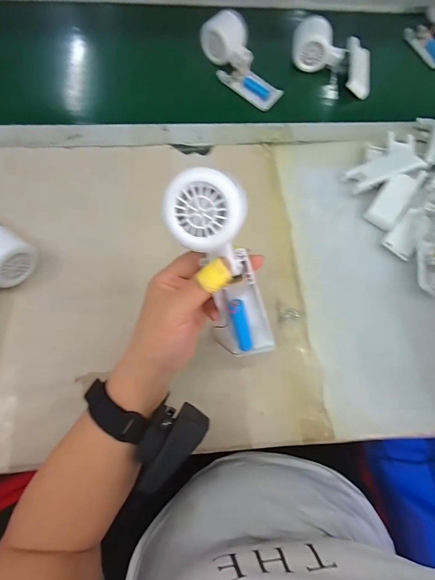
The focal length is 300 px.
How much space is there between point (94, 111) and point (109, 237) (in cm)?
137.8

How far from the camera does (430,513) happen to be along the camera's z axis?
40.2 cm

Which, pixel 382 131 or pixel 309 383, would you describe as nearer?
pixel 309 383

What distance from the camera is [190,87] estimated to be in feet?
4.210

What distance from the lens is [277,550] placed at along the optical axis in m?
0.241

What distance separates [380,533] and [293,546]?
8.88 inches

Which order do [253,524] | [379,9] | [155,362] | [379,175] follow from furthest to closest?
[379,9] → [379,175] → [253,524] → [155,362]

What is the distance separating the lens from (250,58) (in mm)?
484

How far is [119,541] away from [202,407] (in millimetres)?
244

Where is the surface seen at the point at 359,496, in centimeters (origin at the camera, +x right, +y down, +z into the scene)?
(19.0, 27.7, 40.2)

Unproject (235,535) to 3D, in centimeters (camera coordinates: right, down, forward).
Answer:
(1.9, 26.0, 31.9)

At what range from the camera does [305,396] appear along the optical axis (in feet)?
1.105

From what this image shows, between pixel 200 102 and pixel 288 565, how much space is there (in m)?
1.534

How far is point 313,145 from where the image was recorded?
44.3 centimetres

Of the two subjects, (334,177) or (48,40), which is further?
(48,40)

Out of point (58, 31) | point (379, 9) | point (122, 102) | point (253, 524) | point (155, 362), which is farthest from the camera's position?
point (122, 102)

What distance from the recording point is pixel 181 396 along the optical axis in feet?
1.090

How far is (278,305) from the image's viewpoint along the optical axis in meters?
0.371

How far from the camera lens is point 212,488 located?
37.1 centimetres

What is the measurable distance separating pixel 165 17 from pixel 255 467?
1451mm

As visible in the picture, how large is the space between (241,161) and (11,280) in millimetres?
332

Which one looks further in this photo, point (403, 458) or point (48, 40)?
point (48, 40)

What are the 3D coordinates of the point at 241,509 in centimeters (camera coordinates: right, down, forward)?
(2.6, 24.6, 33.7)
